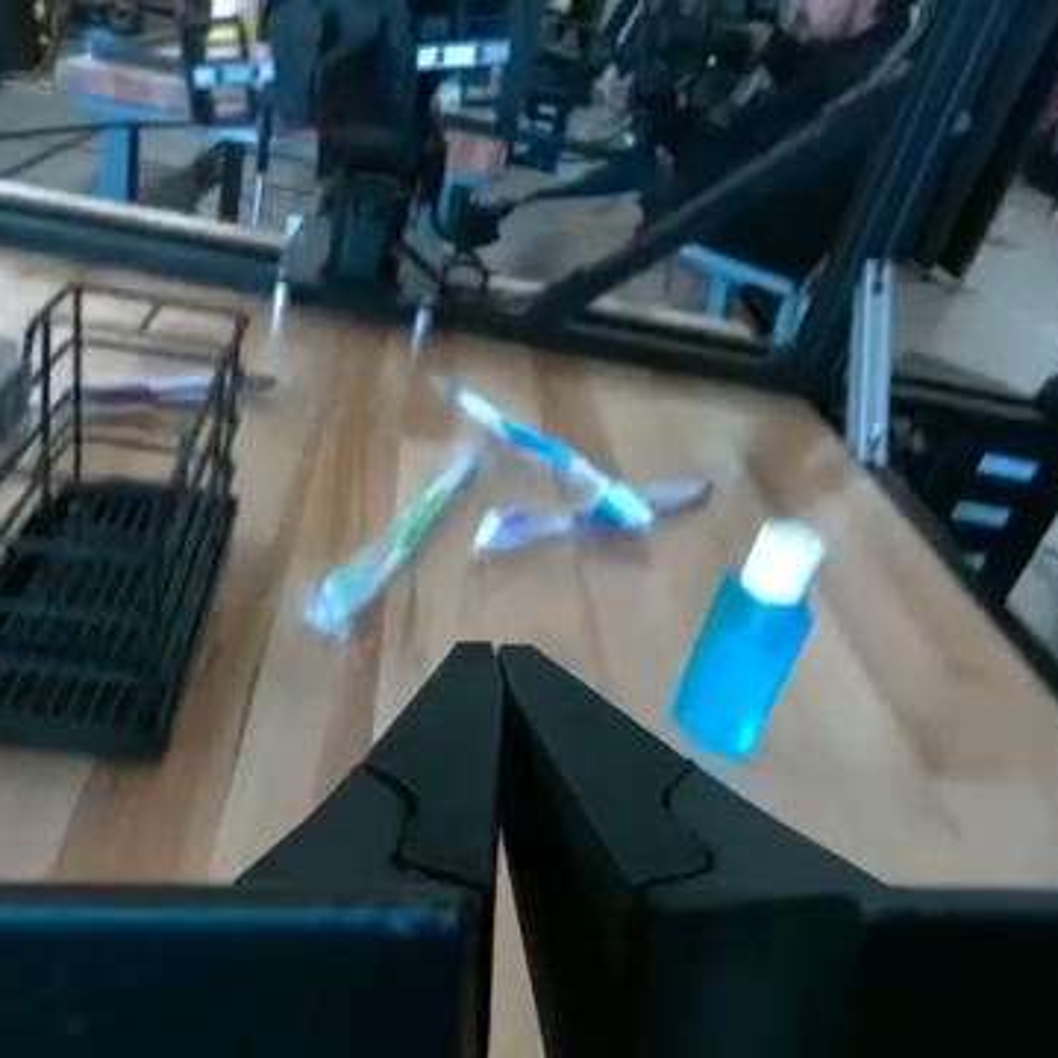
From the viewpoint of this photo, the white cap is 12.6 inches away.
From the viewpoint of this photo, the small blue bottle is 13.1 inches away.
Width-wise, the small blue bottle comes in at 1.3 inches.
